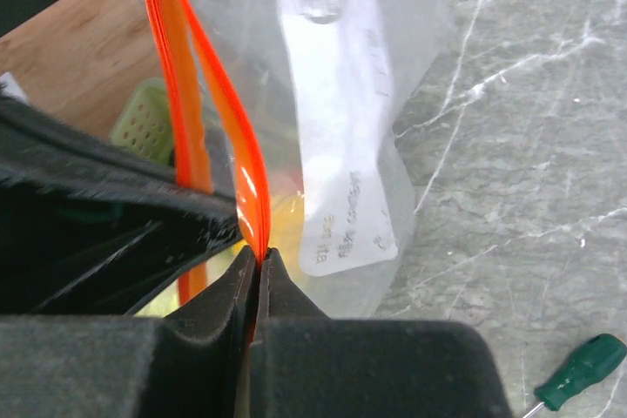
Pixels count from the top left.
With respect to the gripper tips, the lateral displacement of the orange-red zipper at pixel (250, 183) is 0.1 inches left.
Along where the gripper points, the separation between its tips and the orange-red zipper at pixel (250, 183) is 0.2 inches.
